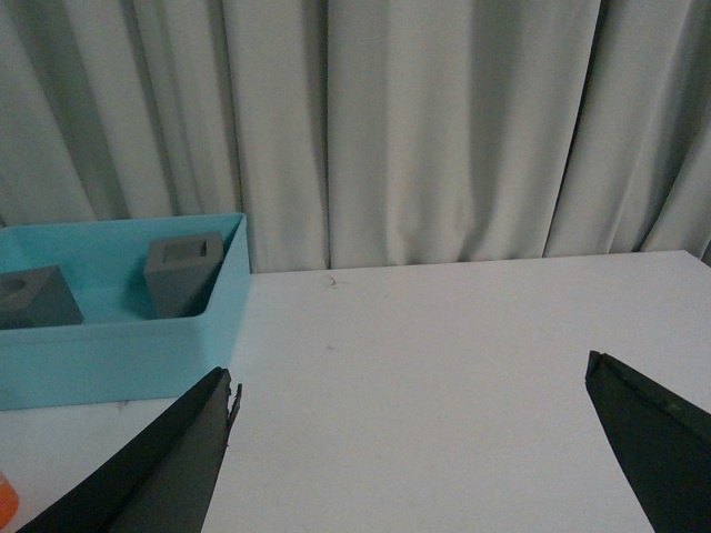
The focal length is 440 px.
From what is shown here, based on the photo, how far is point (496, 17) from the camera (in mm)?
504

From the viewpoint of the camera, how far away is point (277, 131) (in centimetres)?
53.7

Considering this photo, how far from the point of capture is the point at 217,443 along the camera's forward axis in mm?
91

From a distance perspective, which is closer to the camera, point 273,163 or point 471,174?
point 273,163

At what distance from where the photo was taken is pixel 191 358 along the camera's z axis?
0.420m

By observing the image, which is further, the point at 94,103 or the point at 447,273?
the point at 447,273

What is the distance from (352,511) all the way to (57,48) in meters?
0.578

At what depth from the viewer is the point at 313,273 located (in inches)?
25.77

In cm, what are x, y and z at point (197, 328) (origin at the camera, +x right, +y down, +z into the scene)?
(-14.4, 5.1, 40.0)

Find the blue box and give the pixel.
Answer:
(123, 334)

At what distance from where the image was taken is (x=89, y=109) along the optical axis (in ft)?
1.744

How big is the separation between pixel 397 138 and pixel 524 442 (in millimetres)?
371

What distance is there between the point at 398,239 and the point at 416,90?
0.207 meters

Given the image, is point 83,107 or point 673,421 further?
point 83,107

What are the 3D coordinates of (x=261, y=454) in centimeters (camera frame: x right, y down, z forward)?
(-8.4, 16.4, 39.4)

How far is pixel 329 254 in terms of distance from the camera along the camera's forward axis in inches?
25.95

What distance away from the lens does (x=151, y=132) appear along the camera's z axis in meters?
0.537

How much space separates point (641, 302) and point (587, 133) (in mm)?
232
